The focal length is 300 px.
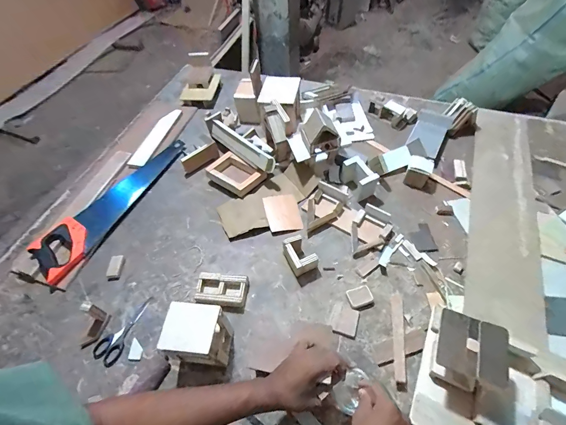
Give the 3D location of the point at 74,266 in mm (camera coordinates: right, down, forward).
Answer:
(-537, 140, 770)

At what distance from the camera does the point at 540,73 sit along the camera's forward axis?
1.974 meters

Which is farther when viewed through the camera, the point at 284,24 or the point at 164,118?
the point at 284,24

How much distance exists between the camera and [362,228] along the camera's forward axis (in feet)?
2.552

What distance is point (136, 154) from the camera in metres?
0.992

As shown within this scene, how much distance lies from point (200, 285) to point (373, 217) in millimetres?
464

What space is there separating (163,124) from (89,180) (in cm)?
31.0

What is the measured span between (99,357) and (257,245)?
0.419 m

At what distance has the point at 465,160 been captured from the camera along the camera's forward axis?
0.926m

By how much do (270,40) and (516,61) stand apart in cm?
166.6

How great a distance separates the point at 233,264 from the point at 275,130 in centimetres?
39.7

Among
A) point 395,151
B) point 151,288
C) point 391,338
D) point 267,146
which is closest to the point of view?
point 391,338

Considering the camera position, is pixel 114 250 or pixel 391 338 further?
pixel 114 250

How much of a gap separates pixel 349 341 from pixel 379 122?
2.502ft

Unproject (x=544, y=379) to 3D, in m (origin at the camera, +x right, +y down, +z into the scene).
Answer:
(0.482, 0.309, 0.552)

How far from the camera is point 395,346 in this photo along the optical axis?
0.620 meters

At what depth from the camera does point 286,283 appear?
71.6 cm

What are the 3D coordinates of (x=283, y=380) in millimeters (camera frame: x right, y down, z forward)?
(0, 269, 477)

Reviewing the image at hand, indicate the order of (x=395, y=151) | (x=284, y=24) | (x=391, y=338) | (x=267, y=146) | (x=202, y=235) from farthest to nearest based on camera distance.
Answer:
(x=284, y=24) > (x=267, y=146) > (x=395, y=151) > (x=202, y=235) > (x=391, y=338)

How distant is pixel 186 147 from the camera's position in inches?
39.90

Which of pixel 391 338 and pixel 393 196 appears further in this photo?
pixel 393 196

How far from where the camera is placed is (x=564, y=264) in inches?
28.54

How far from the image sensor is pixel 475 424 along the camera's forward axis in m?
0.510
